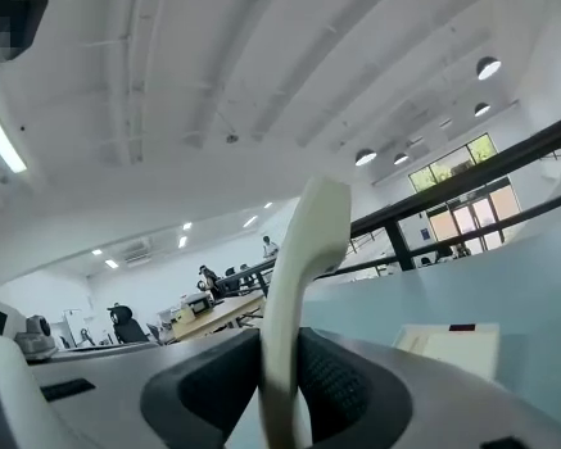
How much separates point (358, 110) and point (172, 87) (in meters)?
4.240

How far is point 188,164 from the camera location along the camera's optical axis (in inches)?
144.21

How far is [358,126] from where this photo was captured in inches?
198.83

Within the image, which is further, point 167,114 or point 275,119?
point 275,119

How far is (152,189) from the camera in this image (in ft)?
10.381

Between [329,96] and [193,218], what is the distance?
3928 mm

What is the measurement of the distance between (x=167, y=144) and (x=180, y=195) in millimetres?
990

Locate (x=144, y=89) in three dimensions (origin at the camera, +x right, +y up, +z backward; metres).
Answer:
(-1.729, 1.745, -1.897)

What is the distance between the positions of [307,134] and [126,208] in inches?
180.02

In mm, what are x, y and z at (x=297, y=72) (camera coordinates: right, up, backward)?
(299, 2805, -3060)

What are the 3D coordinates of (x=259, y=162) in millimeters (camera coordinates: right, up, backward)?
(-505, 1533, -4639)

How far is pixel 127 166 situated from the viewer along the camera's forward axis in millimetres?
2943

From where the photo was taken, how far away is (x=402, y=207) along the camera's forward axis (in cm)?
77.1

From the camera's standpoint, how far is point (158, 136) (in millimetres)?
2858

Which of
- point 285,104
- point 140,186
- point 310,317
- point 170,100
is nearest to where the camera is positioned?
point 310,317

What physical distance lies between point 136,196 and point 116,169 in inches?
25.62

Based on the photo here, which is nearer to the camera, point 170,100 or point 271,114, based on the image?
point 170,100

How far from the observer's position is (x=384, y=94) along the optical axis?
3956 millimetres

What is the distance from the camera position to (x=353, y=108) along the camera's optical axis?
4269mm

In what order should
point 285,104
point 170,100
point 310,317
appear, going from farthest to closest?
point 285,104 → point 170,100 → point 310,317

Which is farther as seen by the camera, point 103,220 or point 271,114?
point 271,114

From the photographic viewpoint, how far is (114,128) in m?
2.169

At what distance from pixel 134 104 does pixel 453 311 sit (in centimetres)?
341.3
